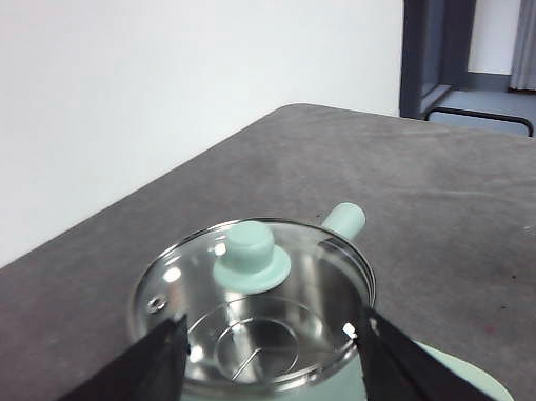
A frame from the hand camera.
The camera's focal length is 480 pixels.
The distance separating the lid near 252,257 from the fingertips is 164 mm.
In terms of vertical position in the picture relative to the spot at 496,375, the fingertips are further up.
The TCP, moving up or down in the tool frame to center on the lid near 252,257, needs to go 56 mm down.
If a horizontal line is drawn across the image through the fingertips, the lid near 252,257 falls above it.
